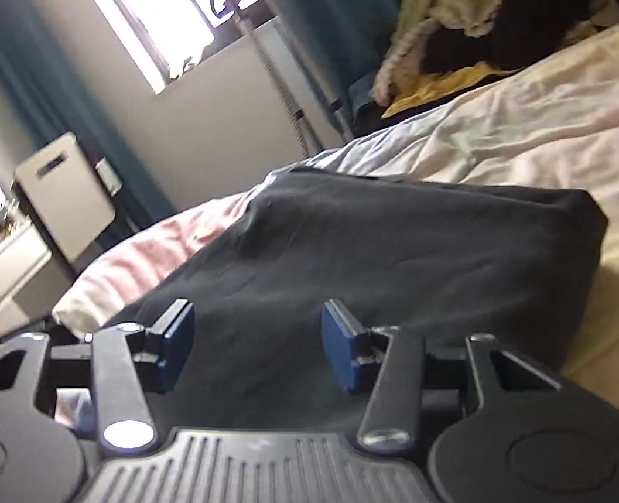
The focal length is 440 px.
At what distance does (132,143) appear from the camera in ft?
6.17

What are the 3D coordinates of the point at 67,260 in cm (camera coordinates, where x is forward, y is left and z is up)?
(117.9, 72.9, -4.1)

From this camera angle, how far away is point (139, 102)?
176.4 cm

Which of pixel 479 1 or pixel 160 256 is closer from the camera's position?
pixel 160 256

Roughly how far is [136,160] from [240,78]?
670mm

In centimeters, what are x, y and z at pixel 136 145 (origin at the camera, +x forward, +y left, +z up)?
(188.1, 80.6, 49.0)

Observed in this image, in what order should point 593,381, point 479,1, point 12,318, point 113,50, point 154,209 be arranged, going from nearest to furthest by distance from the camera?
point 593,381
point 479,1
point 12,318
point 113,50
point 154,209

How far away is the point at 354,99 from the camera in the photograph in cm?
135.0

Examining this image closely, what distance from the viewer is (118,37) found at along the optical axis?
5.225ft

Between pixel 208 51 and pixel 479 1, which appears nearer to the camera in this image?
pixel 479 1

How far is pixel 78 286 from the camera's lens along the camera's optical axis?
0.66m

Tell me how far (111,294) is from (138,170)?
4.883ft

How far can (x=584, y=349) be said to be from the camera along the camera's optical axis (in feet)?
0.66

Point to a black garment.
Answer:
[414, 250]

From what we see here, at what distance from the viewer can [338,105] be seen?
1.30m

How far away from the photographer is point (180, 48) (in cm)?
170.0

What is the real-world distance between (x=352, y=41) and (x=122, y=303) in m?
1.25

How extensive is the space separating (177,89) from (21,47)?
0.82 m
